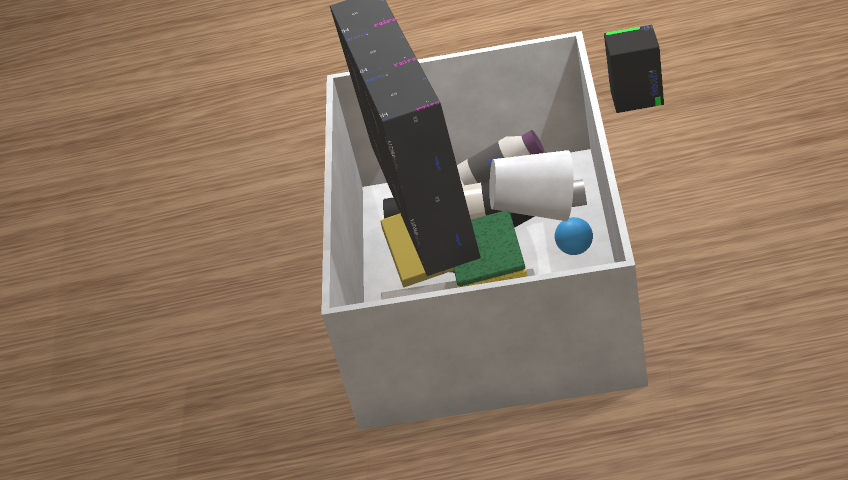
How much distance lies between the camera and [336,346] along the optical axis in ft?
4.443

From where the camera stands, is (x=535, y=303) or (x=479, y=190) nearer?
(x=535, y=303)

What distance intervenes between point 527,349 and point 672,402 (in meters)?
0.158

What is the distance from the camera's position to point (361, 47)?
1.414m

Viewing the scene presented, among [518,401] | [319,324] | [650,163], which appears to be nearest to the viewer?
[518,401]

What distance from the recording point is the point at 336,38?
1998 mm

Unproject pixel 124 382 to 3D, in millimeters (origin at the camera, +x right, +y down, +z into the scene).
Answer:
(-334, 159, 1550)

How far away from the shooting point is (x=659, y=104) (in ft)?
5.727

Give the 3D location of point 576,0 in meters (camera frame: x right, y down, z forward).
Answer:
(0.215, -0.338, 1.959)

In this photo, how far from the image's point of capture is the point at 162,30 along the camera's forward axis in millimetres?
2101

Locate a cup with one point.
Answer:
[533, 185]

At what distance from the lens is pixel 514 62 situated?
5.298ft

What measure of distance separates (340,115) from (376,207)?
130mm

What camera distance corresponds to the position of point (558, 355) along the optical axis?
137.5cm

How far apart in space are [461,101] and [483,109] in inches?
1.15

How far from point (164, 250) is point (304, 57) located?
0.408 metres

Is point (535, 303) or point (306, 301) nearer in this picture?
point (535, 303)

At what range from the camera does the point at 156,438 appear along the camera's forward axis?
4.850 feet
